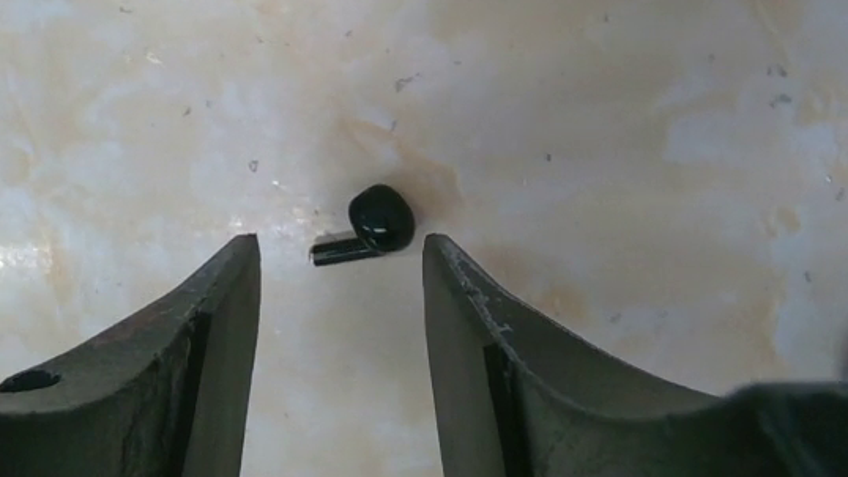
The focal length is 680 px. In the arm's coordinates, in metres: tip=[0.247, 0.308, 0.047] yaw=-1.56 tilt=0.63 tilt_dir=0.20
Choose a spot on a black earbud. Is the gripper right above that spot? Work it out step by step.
Black earbud: pixel (380, 210)
Spot straight below the gripper: (358, 211)
Error right in the picture ≈ 0.006 m
Error up in the picture ≈ 0.000 m
Picture right, in the arm's axes = (cos(yaw), sin(yaw)) = (cos(-1.56), sin(-1.56)) = (0.011, -1.000)
Picture up, in the arm's axes = (-sin(yaw), cos(yaw)) = (1.000, 0.011)
Move = error right × picture right + error up × picture up = 0.006 × (0.011, -1.000) + 0.000 × (1.000, 0.011) = (0.000, -0.006) m
Target = tip + move = (0.247, 0.308) + (0.000, -0.006) = (0.247, 0.302) m
Length of the move = √(0.000² + (-0.006)²) = 0.006 m
Lined up (within 0.02 m)? 0.006 < 0.02, so yes
